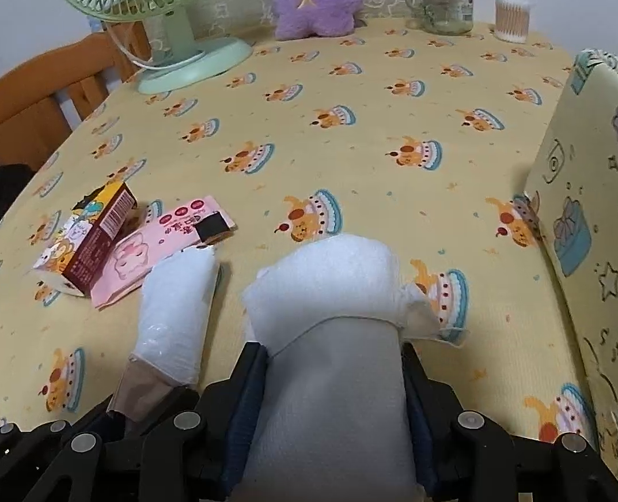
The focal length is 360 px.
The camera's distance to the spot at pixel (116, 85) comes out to 627 mm.
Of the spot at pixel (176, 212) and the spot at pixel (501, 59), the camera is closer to the spot at pixel (176, 212).
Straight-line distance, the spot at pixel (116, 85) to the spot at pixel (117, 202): 621 mm.
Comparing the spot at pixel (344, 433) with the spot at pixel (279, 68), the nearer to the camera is the spot at pixel (344, 433).
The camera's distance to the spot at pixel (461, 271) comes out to 156 mm.
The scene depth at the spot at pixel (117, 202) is 195 mm.
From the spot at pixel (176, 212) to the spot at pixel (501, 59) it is 403 mm.
